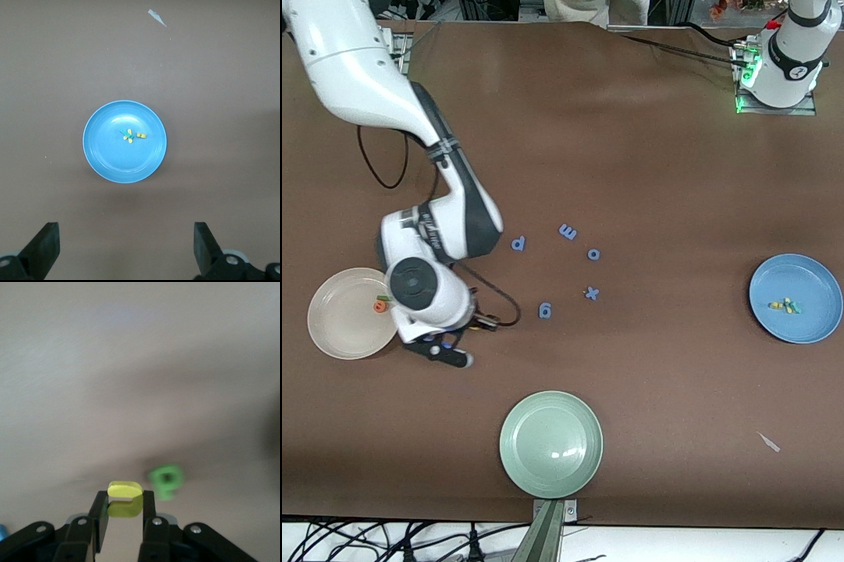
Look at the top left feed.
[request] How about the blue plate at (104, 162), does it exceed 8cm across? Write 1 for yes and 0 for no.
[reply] 1
